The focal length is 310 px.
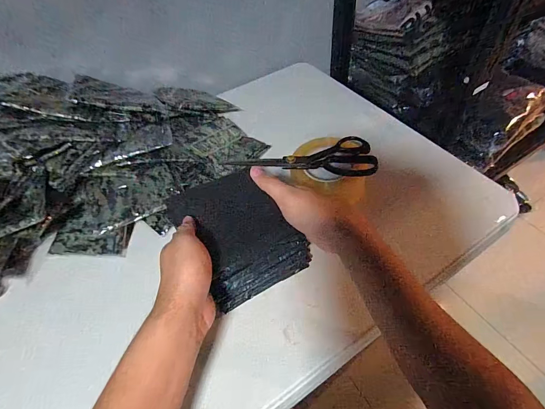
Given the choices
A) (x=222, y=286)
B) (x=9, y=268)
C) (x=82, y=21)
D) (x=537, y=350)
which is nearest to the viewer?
(x=222, y=286)

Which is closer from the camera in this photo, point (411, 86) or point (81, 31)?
point (81, 31)

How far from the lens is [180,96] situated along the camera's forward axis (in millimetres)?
624

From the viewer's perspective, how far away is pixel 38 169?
47.9 centimetres

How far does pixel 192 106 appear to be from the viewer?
604 mm

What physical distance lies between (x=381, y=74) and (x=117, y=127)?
642 millimetres

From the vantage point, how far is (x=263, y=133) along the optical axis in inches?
30.60

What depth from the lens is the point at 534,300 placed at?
1.08 meters

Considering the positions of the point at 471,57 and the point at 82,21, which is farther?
the point at 471,57

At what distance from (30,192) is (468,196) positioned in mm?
673

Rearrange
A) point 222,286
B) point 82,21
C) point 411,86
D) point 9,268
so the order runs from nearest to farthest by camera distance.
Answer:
point 222,286
point 9,268
point 82,21
point 411,86

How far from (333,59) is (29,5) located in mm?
651

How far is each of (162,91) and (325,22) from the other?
456 millimetres

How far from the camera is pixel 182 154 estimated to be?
531mm

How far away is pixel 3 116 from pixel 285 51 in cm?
59.7

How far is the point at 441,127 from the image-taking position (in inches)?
27.44

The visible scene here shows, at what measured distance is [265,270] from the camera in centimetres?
40.3

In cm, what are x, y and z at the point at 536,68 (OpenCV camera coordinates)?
(77.9, -40.1, 87.7)

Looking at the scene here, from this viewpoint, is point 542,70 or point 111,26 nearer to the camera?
point 111,26

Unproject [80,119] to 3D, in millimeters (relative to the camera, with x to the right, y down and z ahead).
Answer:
(-288, -129, 494)

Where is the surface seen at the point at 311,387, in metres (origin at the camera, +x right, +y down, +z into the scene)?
(0.046, 0.211, 0.358)

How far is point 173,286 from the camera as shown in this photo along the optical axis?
29.4cm

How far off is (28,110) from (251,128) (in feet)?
1.40
